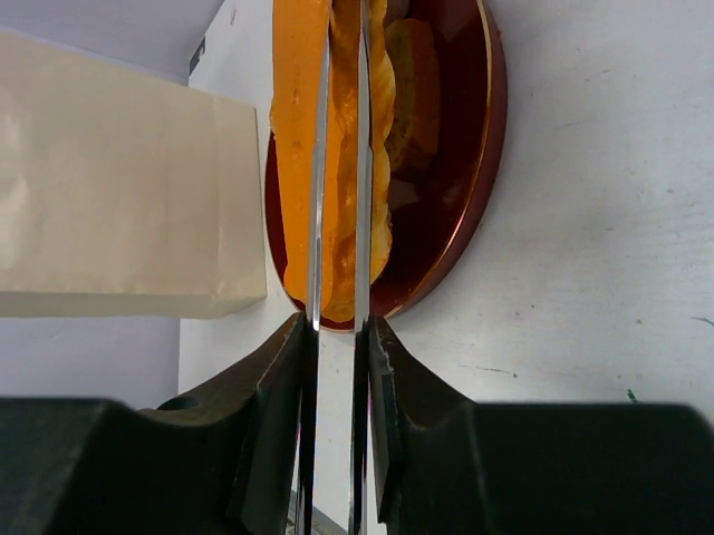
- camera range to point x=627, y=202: 8 inches
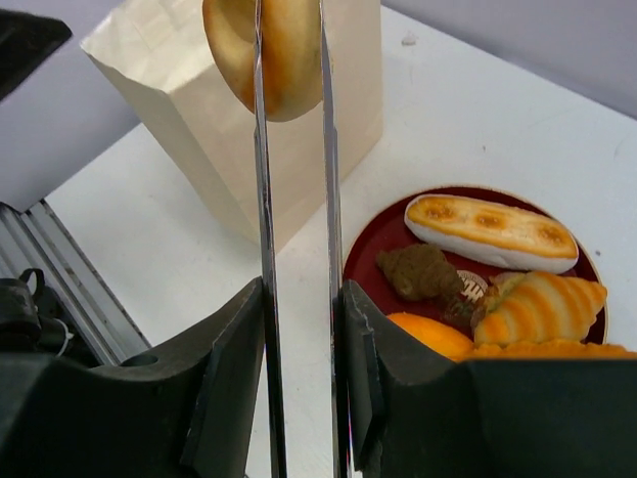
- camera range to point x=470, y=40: 27 inches
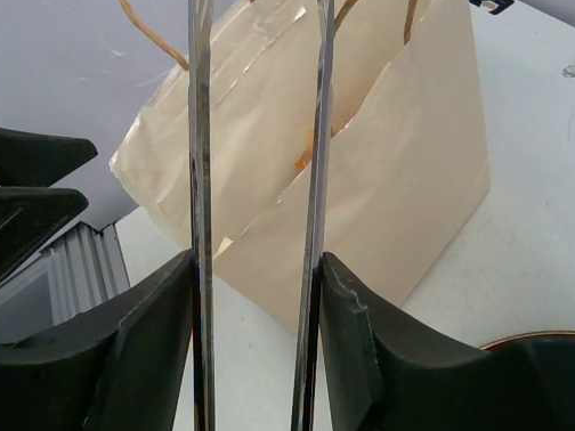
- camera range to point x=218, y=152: 14 inches
